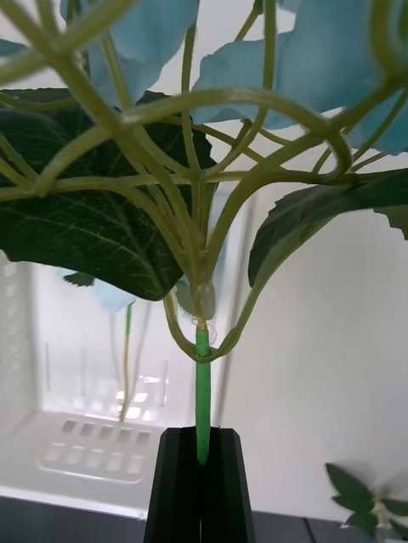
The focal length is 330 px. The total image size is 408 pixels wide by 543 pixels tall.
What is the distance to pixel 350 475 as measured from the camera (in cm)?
46.6

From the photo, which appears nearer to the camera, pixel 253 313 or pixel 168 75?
pixel 168 75

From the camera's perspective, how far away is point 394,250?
371 mm

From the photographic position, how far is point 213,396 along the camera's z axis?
44.4 centimetres

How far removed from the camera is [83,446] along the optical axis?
16.36 inches

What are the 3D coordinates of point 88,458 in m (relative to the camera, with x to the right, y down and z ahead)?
(-0.138, 0.228, 0.402)

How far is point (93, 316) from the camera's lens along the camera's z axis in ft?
1.36

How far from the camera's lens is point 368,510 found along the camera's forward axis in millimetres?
476

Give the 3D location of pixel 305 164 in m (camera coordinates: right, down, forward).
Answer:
(0.109, -0.114, 0.351)

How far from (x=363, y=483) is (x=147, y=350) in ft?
1.19

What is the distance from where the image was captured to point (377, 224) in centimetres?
36.4

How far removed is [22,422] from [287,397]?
13.81 inches

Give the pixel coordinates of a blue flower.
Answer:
(256, 77)

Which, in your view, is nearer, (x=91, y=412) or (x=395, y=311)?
(x=395, y=311)

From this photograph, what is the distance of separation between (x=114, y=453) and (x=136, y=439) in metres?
0.03

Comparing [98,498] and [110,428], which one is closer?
[98,498]

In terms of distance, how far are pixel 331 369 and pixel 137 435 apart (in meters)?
0.27

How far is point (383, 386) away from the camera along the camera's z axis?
1.383ft
